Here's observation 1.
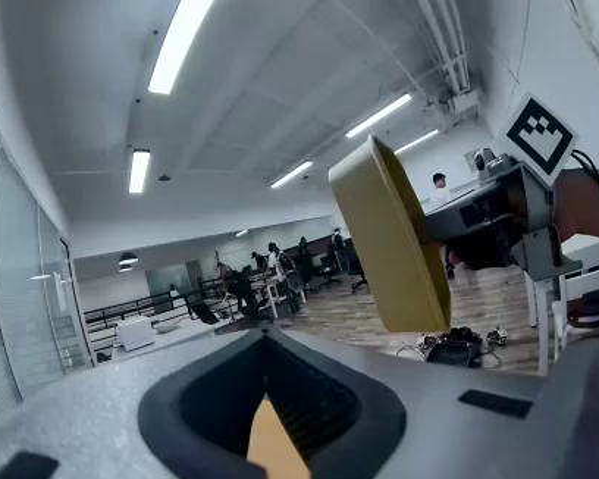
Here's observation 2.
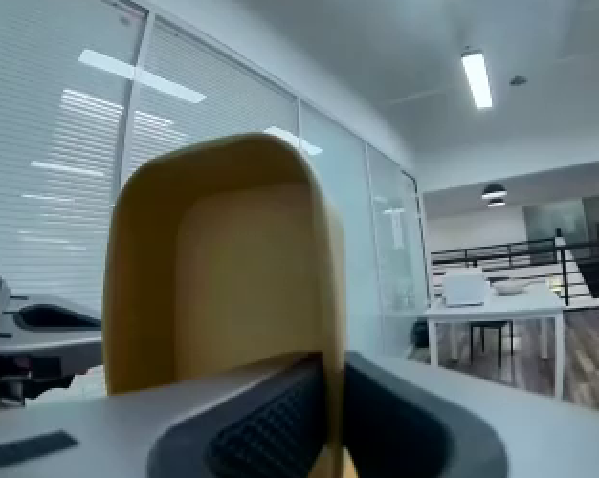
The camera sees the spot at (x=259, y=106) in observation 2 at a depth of 1.6 m.
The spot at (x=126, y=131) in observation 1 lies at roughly 2.5 m from the camera.
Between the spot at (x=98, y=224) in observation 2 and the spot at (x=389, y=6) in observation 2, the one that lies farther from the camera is the spot at (x=389, y=6) in observation 2.
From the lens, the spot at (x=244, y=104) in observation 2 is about 1.5 m away.
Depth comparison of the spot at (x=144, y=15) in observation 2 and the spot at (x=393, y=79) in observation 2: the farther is the spot at (x=393, y=79) in observation 2.
